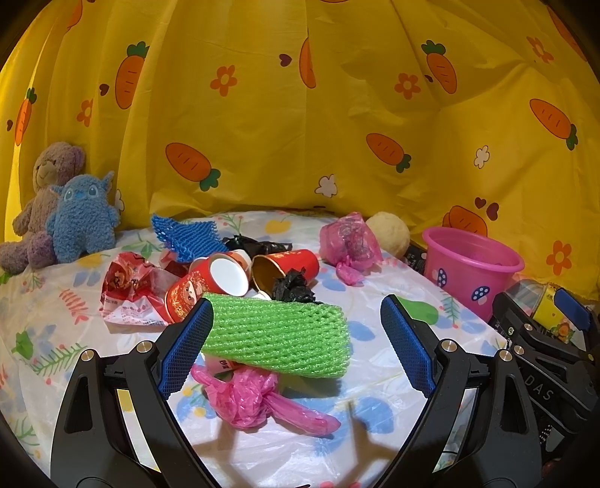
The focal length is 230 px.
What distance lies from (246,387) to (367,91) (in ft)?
2.317

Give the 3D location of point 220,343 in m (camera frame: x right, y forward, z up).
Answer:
(-0.056, 0.146, -0.075)

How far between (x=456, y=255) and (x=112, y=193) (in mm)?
732

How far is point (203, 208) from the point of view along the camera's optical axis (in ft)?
1.870

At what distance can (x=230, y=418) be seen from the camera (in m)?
0.131

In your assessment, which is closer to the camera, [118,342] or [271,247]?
[118,342]

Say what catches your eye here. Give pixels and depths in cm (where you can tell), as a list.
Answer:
- flowered tablecloth (375, 375): 19.9 cm
- pale round ball (388, 233): 55.7 cm
- yellow carrot curtain (300, 131): 46.4 cm
- crumpled pink bag (259, 398): 13.6 cm
- red wrapper (131, 289): 24.7 cm
- blue net (188, 237)

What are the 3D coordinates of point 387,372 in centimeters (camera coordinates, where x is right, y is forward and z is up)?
(9.8, 20.3, -14.4)

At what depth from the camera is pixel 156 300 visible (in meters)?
0.254

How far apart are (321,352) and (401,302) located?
0.214m

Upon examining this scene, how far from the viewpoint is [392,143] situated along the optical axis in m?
0.609

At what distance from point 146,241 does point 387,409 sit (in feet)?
1.677

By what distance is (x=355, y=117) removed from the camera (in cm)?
57.4

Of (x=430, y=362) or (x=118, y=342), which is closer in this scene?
(x=430, y=362)

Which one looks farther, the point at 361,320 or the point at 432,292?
the point at 432,292

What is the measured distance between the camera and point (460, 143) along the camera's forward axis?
51.2 cm

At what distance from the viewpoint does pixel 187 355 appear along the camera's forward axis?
7.9 cm

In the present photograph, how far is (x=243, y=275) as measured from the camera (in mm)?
241
